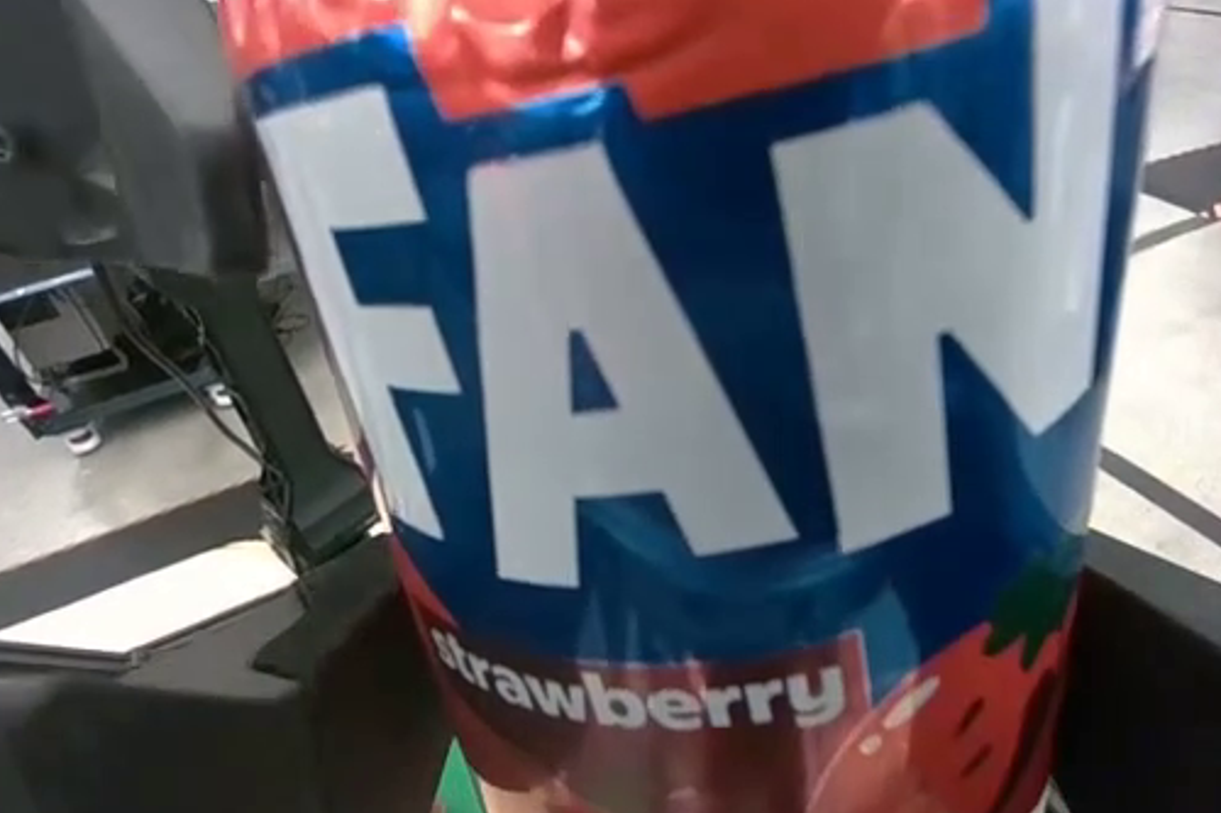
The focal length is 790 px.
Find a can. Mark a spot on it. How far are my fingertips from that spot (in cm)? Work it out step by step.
Where the fingertips would meet: pixel (726, 524), depth ≈ 10.9 cm
Can: pixel (709, 186), depth ≈ 5.0 cm
Ahead = object depth - fingertip depth = 5.0 - 10.9 = -5.9 cm
Right of the fingertips ≈ -0.7 cm
Down from the fingertips ≈ -3.1 cm
Straight-line distance = √(ahead² + right² + down²) = √((-5.9)² + (-0.7)² + (-3.1)²) = 6.7 cm
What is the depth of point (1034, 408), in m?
0.060
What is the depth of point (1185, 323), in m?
2.257
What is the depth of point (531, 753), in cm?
7.2
